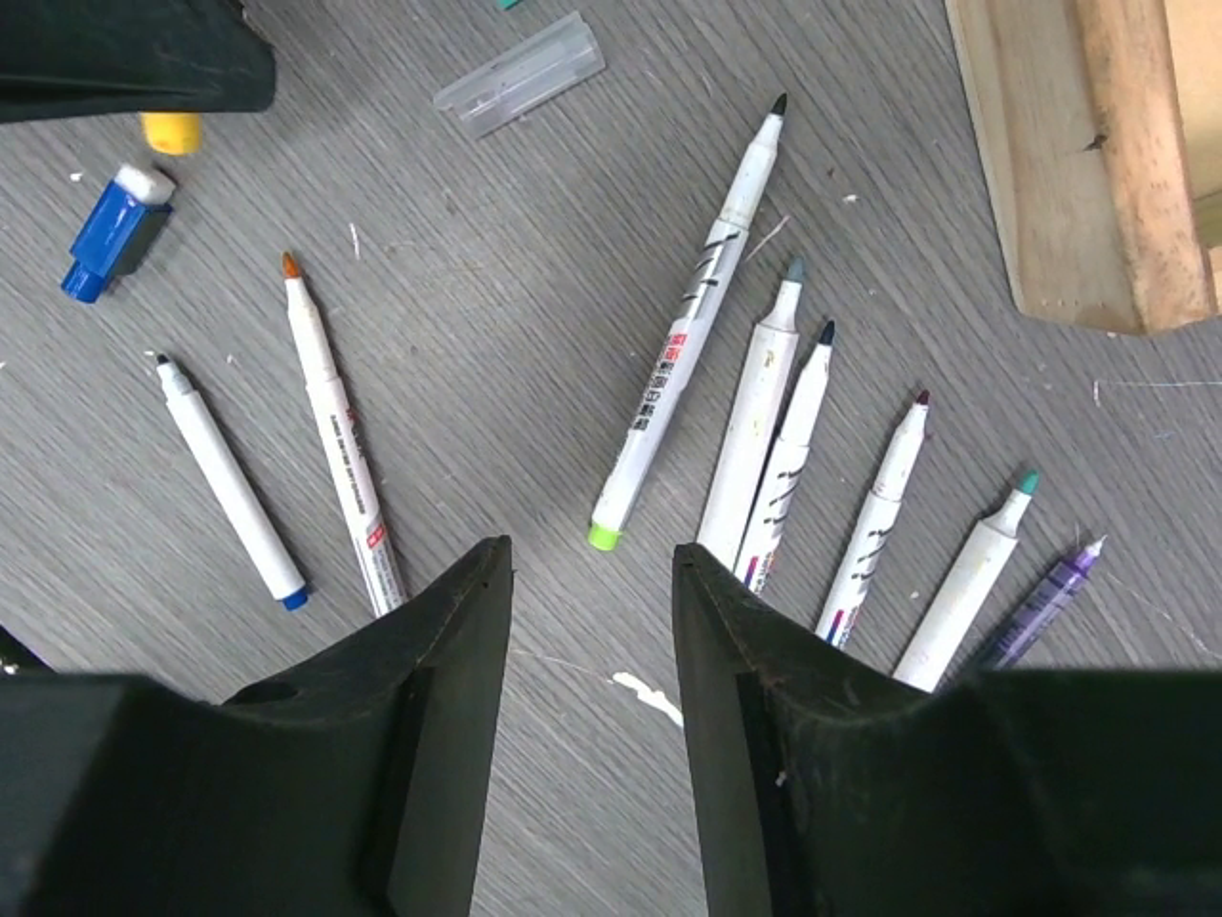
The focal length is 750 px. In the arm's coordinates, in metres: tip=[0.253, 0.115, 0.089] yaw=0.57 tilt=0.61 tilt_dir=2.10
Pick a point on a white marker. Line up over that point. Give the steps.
White marker: pixel (184, 402)
Going straight down, the gripper lands at: (586, 458)
Error right in the picture ≈ -0.116 m
Error up in the picture ≈ 0.020 m
Picture right, in the arm's axes = (cos(yaw), sin(yaw)) = (cos(0.57), sin(0.57)) = (0.842, 0.540)
Picture up, in the arm's axes = (-sin(yaw), cos(yaw)) = (-0.540, 0.842)
Move = error right × picture right + error up × picture up = -0.116 × (0.842, 0.540) + 0.020 × (-0.540, 0.842) = (-0.108, -0.046) m
New position = tip + move = (0.253, 0.115) + (-0.108, -0.046) = (0.145, 0.069) m
Length of the move = √((-0.108)² + (-0.046)²) = 0.117 m
Lined up before the move (within 0.02 m)? 0.117 ≥ 0.02, so no
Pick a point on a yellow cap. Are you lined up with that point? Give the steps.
Yellow cap: pixel (172, 132)
Going straight down, the gripper lands at: (586, 458)
Error right in the picture ≈ -0.090 m
Error up in the picture ≈ 0.085 m
Picture right, in the arm's axes = (cos(yaw), sin(yaw)) = (cos(0.57), sin(0.57)) = (0.842, 0.540)
Picture up, in the arm's axes = (-sin(yaw), cos(yaw)) = (-0.540, 0.842)
Move = error right × picture right + error up × picture up = -0.090 × (0.842, 0.540) + 0.085 × (-0.540, 0.842) = (-0.122, 0.023) m
New position = tip + move = (0.253, 0.115) + (-0.122, 0.023) = (0.131, 0.138) m
Length of the move = √((-0.122)² + 0.023²) = 0.124 m
Lined up (within 0.02 m)? 0.124 ≥ 0.02, so no
